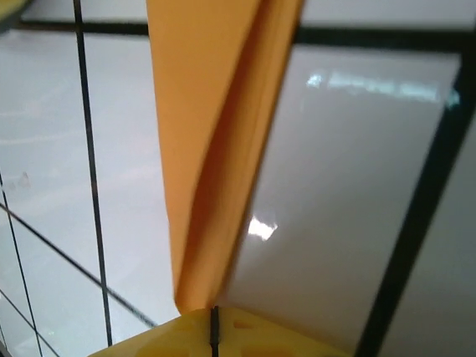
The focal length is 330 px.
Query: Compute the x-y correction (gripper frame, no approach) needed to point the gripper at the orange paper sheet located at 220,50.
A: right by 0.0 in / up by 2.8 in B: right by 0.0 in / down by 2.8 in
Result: A: right by 0.0 in / up by 2.8 in
